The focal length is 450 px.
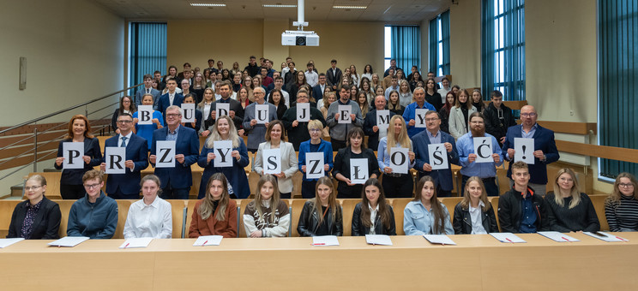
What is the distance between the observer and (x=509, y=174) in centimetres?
486

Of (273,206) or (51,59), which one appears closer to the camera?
(273,206)

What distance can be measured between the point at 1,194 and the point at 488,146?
806 centimetres

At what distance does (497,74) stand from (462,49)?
204 cm

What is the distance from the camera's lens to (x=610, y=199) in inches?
157

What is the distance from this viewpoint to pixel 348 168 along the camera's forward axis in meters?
4.49

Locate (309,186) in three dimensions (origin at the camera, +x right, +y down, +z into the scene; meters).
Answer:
(-0.10, 0.42, 4.66)

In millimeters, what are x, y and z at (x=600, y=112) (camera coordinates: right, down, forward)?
(4308, -505, 6832)

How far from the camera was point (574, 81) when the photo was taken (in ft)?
24.4

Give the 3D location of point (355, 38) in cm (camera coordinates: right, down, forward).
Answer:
(129, -380, 1579)

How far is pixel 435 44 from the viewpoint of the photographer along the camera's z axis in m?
14.7

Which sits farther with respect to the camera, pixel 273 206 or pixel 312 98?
pixel 312 98

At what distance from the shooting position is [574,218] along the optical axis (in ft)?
12.5

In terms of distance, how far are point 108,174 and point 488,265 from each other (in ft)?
12.1

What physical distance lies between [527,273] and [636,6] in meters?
5.20

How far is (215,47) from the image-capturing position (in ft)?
50.9

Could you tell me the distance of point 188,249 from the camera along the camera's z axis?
276cm

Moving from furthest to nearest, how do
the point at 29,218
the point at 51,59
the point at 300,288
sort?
the point at 51,59 > the point at 29,218 > the point at 300,288

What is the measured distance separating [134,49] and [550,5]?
41.7ft

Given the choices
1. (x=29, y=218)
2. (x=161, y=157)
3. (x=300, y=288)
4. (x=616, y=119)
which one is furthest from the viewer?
(x=616, y=119)

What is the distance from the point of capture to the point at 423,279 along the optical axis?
8.86 feet

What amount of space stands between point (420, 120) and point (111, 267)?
4127 mm

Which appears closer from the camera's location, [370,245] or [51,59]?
[370,245]
